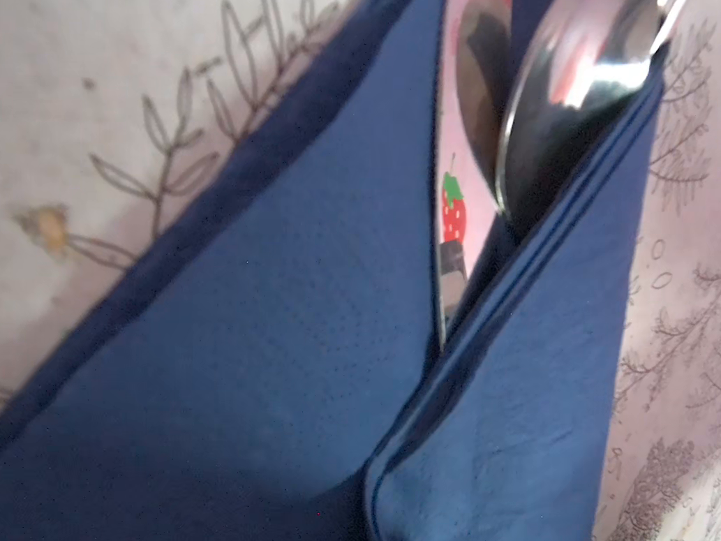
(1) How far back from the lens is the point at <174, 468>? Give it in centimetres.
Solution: 6.6 centimeters
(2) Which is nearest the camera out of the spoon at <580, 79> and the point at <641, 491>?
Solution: The spoon at <580, 79>
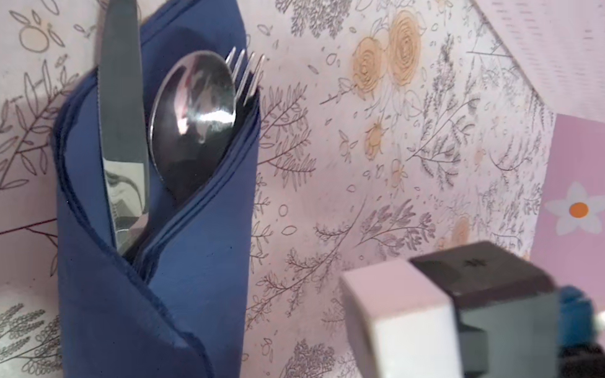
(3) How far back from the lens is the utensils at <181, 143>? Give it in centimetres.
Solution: 14.6 centimeters
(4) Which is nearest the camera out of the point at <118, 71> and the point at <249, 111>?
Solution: The point at <118, 71>
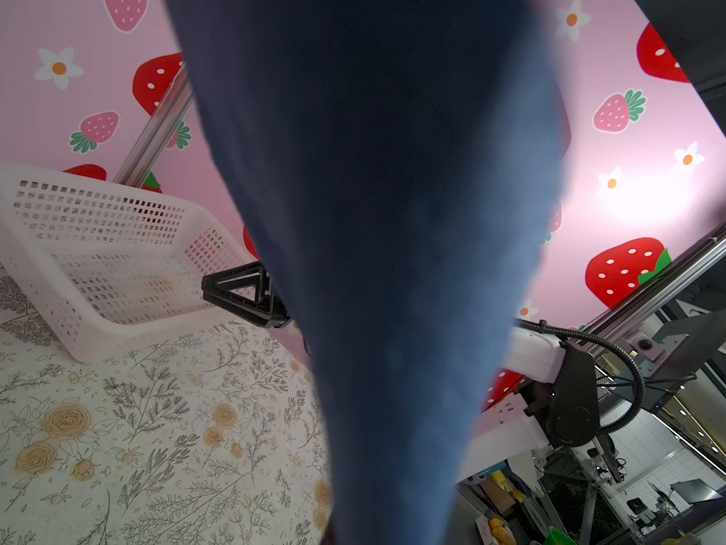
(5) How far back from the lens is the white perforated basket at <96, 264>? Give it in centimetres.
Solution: 51.8 centimeters
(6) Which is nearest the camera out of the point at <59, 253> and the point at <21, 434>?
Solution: The point at <21, 434>
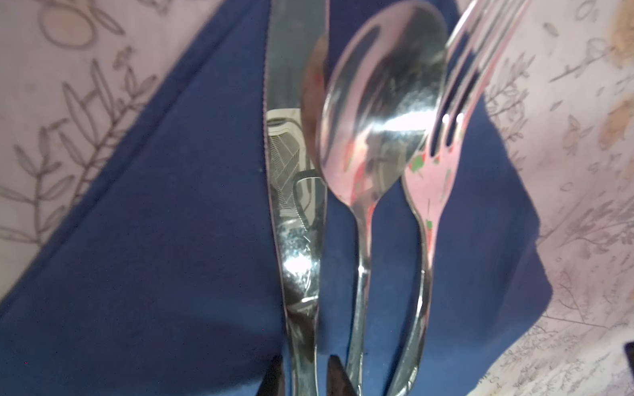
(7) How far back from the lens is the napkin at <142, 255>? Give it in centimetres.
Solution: 6.2 centimeters
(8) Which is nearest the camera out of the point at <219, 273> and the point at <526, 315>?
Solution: The point at <219, 273>
